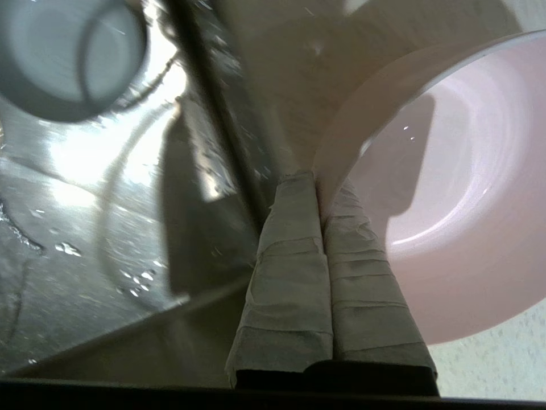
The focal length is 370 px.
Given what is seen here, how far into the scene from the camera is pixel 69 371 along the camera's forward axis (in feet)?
1.302

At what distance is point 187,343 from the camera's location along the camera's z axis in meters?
0.388

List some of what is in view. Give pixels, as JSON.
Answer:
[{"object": "pink bowl", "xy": [483, 188]}]

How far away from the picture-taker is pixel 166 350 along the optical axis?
38.8 centimetres

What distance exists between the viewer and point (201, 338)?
1.276 ft

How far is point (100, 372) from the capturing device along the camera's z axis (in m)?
0.388

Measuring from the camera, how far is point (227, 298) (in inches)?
15.96
